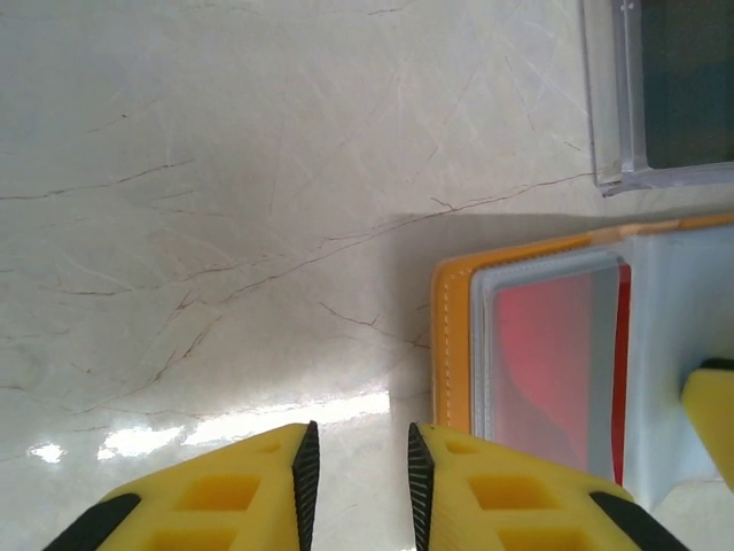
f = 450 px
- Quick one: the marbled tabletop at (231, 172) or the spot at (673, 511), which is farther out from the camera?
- The spot at (673, 511).
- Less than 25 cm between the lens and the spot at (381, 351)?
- Yes.
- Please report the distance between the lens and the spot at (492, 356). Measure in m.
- 0.127 m.
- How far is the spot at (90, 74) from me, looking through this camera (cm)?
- 9.4 cm.
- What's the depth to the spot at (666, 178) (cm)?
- 14.9 cm.
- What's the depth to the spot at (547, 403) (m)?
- 0.139 m.
